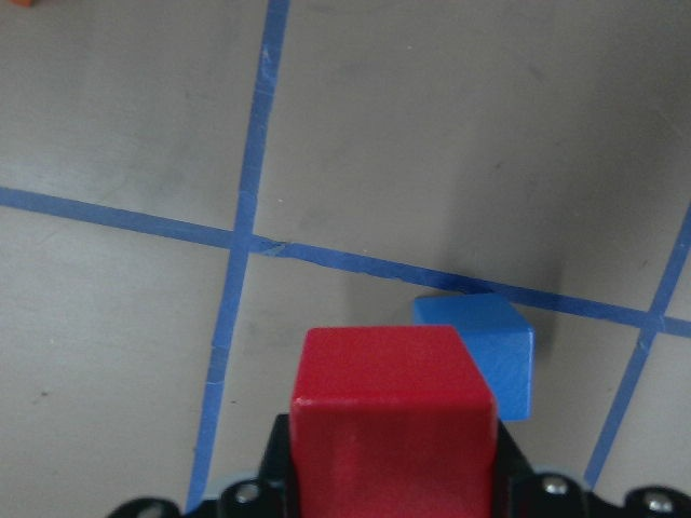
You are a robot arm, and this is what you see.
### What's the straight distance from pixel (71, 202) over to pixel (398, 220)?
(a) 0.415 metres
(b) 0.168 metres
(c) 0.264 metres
(b) 0.168 metres

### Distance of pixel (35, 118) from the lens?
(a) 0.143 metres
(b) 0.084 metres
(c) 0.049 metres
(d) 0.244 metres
(d) 0.244 metres

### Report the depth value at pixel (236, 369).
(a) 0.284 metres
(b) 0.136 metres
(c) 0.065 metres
(a) 0.284 metres

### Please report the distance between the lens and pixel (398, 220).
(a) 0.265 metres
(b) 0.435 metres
(a) 0.265 metres

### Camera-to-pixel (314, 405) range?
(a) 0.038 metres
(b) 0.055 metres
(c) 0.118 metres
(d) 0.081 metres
(c) 0.118 metres

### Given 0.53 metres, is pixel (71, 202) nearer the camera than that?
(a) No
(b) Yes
(b) Yes

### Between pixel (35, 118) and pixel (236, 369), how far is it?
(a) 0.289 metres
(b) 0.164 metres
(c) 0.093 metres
(b) 0.164 metres

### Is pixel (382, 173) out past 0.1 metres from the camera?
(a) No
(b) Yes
(b) Yes

